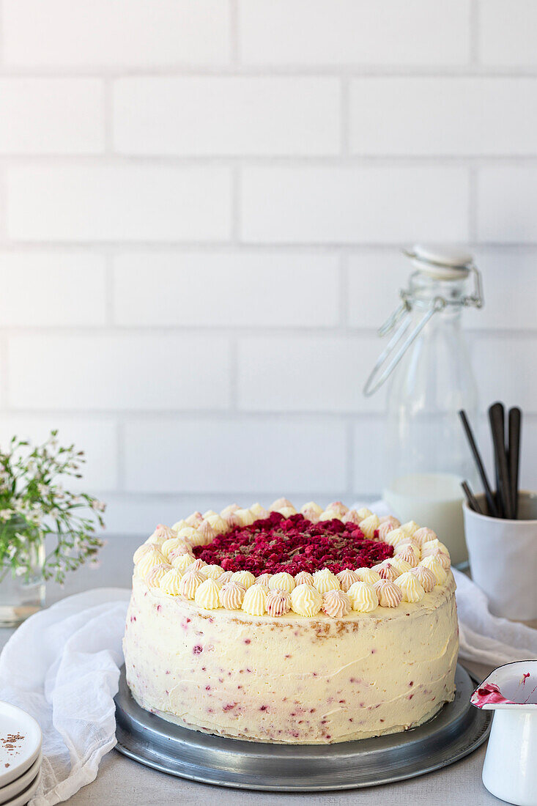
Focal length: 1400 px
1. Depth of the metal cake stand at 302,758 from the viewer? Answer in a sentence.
The camera is separated from the metal cake stand at 302,758 by 0.903 m.
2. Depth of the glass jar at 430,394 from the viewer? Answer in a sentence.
The camera is separated from the glass jar at 430,394 by 1.245 m.
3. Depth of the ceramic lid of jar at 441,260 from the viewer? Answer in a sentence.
The camera is separated from the ceramic lid of jar at 441,260 by 1.187 m.
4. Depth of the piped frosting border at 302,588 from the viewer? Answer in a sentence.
The camera is separated from the piped frosting border at 302,588 by 0.921 m.
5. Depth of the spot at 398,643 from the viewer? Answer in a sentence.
The camera is separated from the spot at 398,643 by 0.927 m.
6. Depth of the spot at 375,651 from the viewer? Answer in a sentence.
The camera is separated from the spot at 375,651 by 0.919 m.
